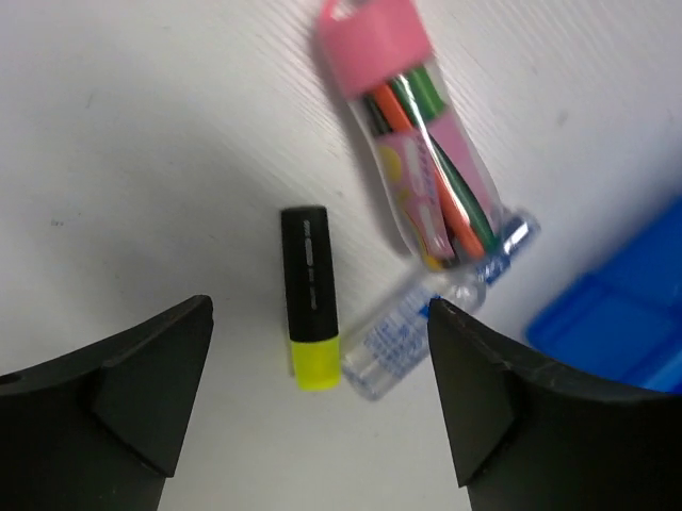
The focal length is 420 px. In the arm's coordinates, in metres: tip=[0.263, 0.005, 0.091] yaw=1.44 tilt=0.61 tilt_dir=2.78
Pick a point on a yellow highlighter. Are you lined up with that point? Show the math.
Yellow highlighter: at (306, 245)
Going straight down, the gripper lands at: (302, 252)
Error right in the image ≈ 0.001 m
Error up in the image ≈ 0.004 m
Image right, in the arm's axes = (cos(yaw), sin(yaw)) = (cos(1.44), sin(1.44)) = (0.130, 0.991)
Image up, in the arm's axes = (-sin(yaw), cos(yaw)) = (-0.991, 0.130)
Move = error right × image right + error up × image up = 0.001 × (0.130, 0.991) + 0.004 × (-0.991, 0.130) = (-0.004, 0.002) m
New position = tip + move = (0.263, 0.005) + (-0.004, 0.002) = (0.259, 0.007) m
Length of the move = √((-0.004)² + 0.002²) = 0.004 m
Lined up (within 0.02 m)? 0.004 < 0.02, so yes
